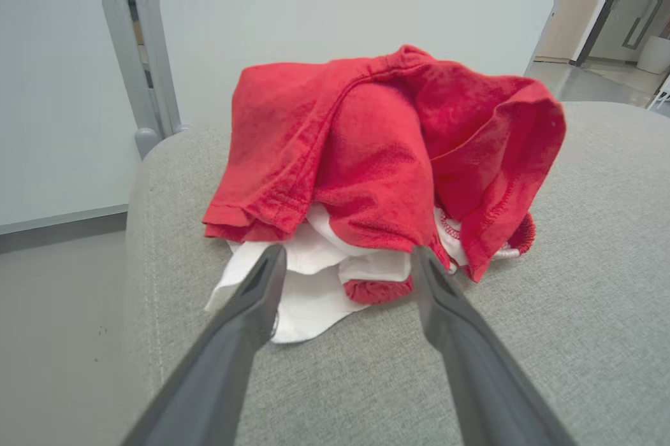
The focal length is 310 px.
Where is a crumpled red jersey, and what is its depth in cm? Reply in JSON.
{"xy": [375, 145], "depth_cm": 15.2}
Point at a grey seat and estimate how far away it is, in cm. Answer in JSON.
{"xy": [631, 254], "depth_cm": 24.6}
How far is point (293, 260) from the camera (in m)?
0.167
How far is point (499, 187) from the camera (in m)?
0.181
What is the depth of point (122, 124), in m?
0.572
